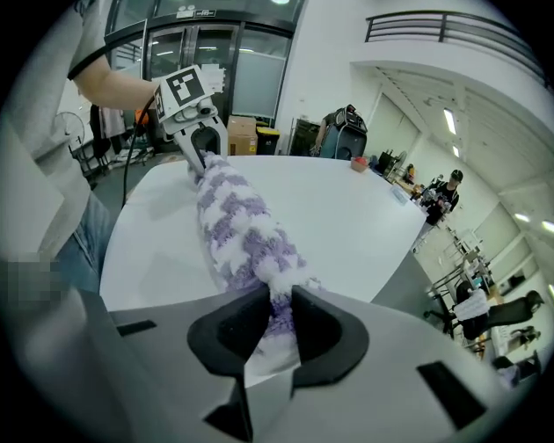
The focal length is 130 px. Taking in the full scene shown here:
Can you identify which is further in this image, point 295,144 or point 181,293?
point 295,144

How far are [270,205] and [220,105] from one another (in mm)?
3135

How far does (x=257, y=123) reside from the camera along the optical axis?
2586mm

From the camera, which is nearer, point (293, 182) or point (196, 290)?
point (196, 290)

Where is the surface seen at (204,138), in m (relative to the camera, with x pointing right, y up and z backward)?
(-0.150, 0.170, -0.228)

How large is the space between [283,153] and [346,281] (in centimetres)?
307.3

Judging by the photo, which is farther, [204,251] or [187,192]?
[187,192]

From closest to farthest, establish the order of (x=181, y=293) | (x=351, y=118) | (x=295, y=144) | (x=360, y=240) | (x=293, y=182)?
1. (x=181, y=293)
2. (x=360, y=240)
3. (x=293, y=182)
4. (x=351, y=118)
5. (x=295, y=144)

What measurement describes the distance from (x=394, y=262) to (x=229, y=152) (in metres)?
2.539

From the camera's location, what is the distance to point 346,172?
57.7 cm

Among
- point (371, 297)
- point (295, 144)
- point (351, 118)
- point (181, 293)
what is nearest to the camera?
point (181, 293)

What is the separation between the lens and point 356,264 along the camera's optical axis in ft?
0.709

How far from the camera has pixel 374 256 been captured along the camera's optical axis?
238 mm

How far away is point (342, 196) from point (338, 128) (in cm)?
116.7

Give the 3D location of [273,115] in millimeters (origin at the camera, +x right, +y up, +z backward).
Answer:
(-104, 2363, -2497)

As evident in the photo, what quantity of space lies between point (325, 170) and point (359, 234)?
0.365 m

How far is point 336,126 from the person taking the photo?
1.082 m

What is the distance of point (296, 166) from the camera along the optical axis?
1.623 feet

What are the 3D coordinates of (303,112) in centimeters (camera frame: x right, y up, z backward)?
(54.9, 231.0, -229.3)

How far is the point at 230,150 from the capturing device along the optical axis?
6.865 feet

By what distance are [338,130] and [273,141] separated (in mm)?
1557

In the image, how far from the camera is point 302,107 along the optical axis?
2221 mm

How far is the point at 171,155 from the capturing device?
95.80 inches
